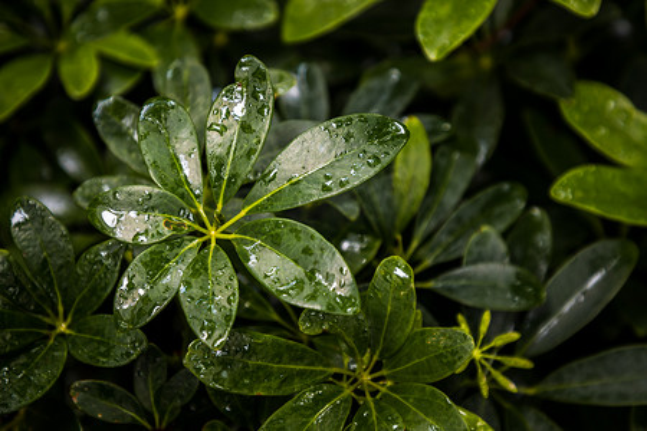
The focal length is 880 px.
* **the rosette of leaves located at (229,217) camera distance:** 48.1 cm.
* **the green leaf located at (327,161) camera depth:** 44.9 cm.
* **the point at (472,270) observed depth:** 52.4 cm.
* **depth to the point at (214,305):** 42.8 cm.
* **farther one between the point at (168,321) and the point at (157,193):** The point at (168,321).
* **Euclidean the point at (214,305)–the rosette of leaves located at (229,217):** 6.8 cm.
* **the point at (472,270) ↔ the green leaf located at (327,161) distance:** 13.0 cm.
